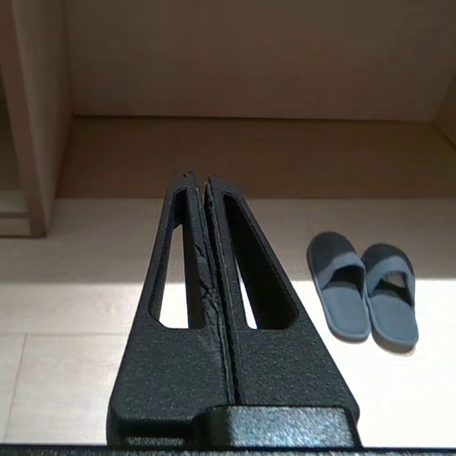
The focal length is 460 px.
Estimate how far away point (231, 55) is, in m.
1.317
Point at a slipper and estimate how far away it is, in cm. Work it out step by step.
Pixel: (335, 263)
Opposite edges: (318, 294), (363, 279)
Size in pixels = sqrt((363 - 318)^2 + (294 - 279)^2) = 47 px
Real size ≈ 9.8 cm
Distance = focal length * real size / size in pixels = 460 * 9.8 / 47 = 95.9 cm
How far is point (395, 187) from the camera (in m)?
1.221
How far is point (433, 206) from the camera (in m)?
1.172
